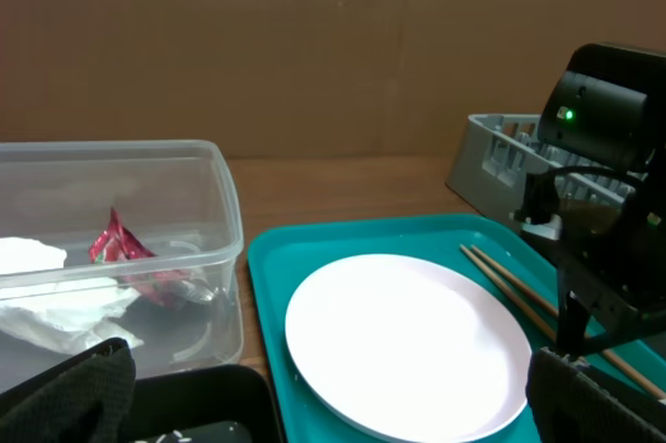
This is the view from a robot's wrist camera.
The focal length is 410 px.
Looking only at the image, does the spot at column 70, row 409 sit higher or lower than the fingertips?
lower
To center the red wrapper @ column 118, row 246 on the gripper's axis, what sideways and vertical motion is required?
left by 18.2 cm, then down by 10.5 cm
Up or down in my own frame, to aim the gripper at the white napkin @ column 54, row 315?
down
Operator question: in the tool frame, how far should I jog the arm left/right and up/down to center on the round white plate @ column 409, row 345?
right by 6.0 cm, then down by 15.9 cm
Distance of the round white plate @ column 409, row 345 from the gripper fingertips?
24.3 cm
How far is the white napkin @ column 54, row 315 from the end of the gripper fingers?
25.2 cm
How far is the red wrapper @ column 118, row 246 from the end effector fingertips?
31.2 cm
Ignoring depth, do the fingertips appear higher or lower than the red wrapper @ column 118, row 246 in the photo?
lower
